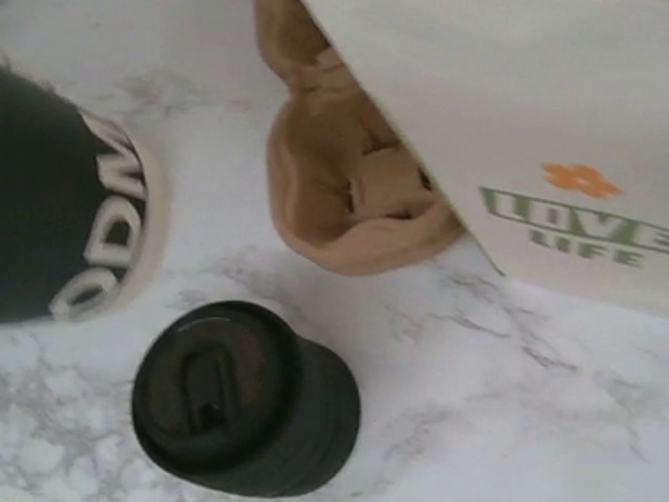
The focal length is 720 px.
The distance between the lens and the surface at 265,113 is 19.4 in.
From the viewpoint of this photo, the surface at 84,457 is 18.6 in away.
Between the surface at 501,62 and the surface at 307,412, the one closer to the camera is the surface at 501,62.
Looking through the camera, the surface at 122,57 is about 22.6 in away.
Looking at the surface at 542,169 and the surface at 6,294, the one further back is the surface at 542,169.
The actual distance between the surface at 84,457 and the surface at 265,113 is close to 10.1 in.
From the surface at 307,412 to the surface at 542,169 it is 6.8 in.
